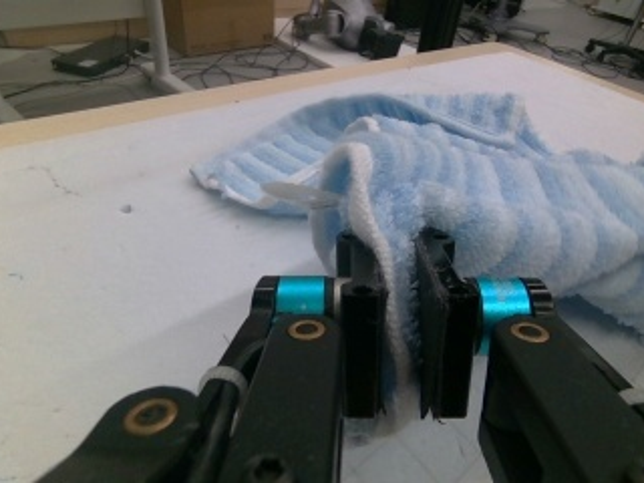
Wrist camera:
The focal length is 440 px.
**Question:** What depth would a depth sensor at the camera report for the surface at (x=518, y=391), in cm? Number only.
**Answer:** 6.0

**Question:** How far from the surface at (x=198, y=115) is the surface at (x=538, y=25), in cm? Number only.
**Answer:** 377.7

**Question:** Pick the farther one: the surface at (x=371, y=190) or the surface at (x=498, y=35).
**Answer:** surface at (x=498, y=35)

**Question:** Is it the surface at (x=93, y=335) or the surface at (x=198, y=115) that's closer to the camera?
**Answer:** surface at (x=93, y=335)

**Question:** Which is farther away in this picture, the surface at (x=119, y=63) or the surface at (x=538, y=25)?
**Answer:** surface at (x=538, y=25)

